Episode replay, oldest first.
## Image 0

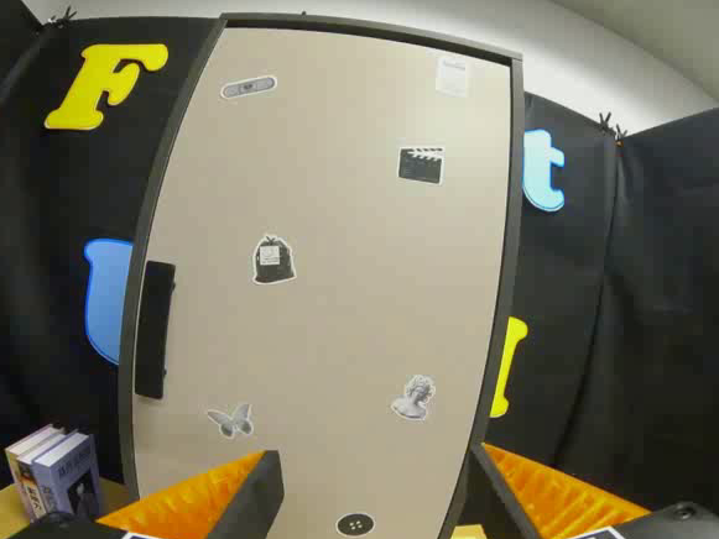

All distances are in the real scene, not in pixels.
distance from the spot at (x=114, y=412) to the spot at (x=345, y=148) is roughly 29.5 inches
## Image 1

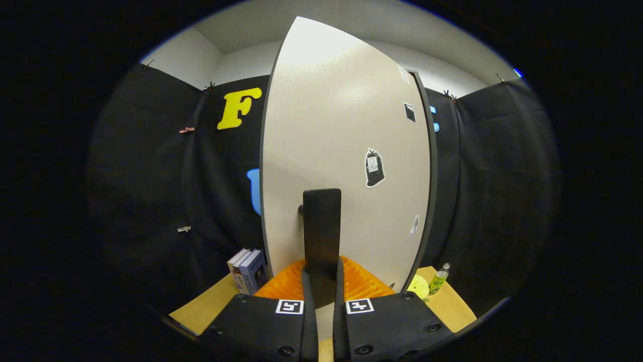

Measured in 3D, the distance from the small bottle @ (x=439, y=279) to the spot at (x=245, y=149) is 43.3 inches.
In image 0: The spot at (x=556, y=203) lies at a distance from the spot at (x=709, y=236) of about 16.2 inches.
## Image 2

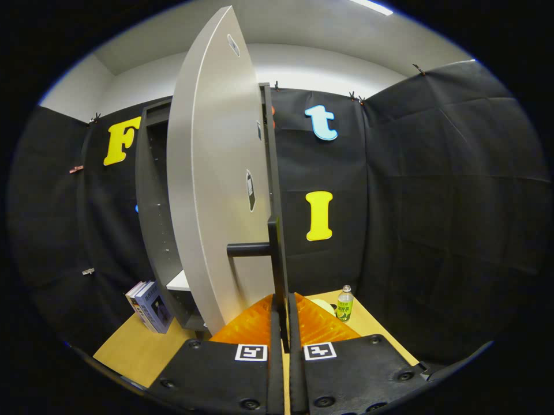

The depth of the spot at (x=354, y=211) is 38.4 inches.
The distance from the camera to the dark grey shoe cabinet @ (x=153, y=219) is 17.9 inches.
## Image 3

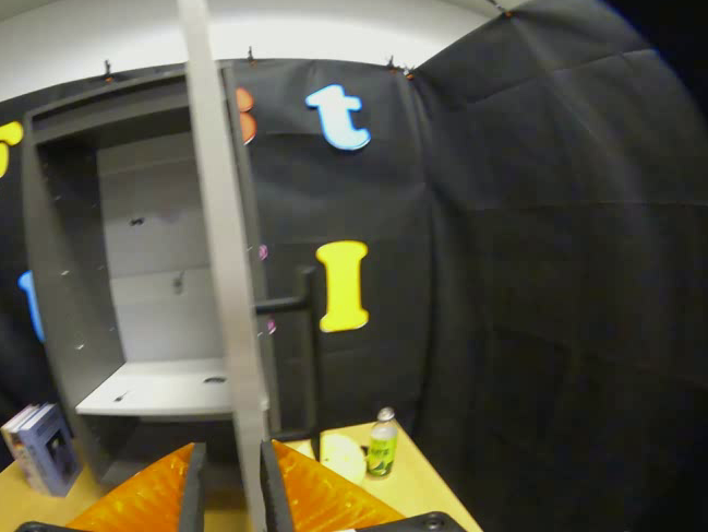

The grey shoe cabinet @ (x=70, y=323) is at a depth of 18.1 inches.
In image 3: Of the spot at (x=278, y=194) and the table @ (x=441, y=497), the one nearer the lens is the table @ (x=441, y=497).
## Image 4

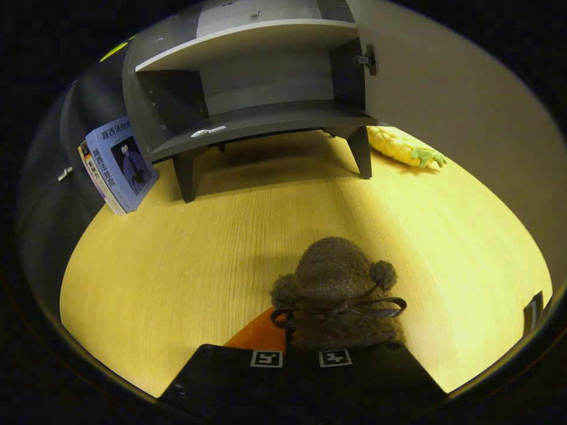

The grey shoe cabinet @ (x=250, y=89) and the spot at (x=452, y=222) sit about 22.6 inches from each other.
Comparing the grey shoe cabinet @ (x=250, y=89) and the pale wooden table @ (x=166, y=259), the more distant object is the grey shoe cabinet.
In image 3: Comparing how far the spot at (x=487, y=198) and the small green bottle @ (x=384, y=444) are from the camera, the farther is the spot at (x=487, y=198).
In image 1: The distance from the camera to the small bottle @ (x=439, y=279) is 15.7 inches.
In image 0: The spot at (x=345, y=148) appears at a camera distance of 15.5 inches.
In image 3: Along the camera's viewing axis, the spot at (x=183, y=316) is 29.3 inches out.
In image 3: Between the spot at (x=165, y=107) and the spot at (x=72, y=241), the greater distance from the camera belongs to the spot at (x=72, y=241).
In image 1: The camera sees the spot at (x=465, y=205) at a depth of 28.2 inches.
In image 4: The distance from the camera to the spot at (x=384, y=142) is 12.6 inches.
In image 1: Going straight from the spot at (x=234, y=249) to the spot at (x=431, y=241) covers 46.4 inches.
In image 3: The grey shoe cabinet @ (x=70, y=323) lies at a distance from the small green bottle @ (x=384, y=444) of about 25.0 inches.
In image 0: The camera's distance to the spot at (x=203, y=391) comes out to 14.3 inches.
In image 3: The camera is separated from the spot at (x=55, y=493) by 16.8 inches.
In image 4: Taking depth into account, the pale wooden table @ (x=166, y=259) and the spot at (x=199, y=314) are 4.9 inches apart.
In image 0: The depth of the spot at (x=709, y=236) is 25.4 inches.
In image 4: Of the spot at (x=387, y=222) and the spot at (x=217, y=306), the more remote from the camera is the spot at (x=387, y=222).
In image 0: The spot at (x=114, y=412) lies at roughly 27.0 inches from the camera.
